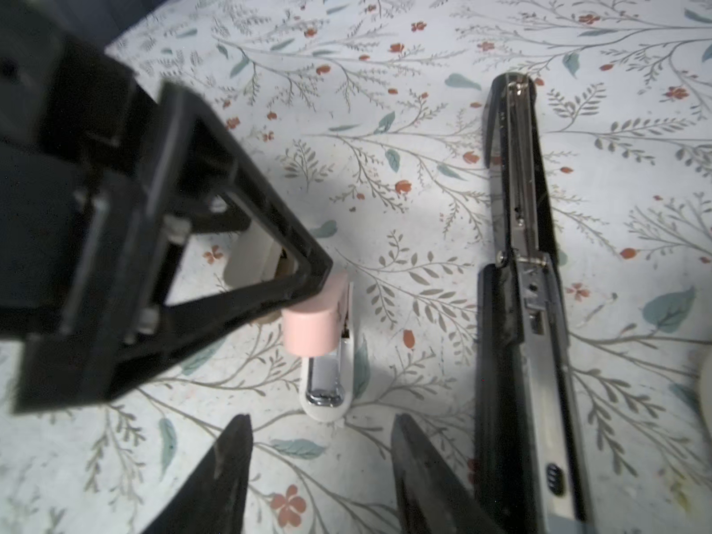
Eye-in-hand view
**Is it the case that the spot at (348, 232) lies farther from the camera than the spot at (8, 268)? Format: JSON**
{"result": true}

**I'd like the distance from the camera to the spot at (304, 249). (in cm) Format: JSON**
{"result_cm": 11.0}

**Compared with the spot at (572, 284), is the spot at (321, 409) farther from the camera? Format: JSON**
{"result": false}

**Range to the spot at (30, 511)? (in cm) Format: JSON**
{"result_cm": 13.9}

**Is the spot at (296, 388) less than 30 cm away from where the picture was taken? Format: JSON**
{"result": true}

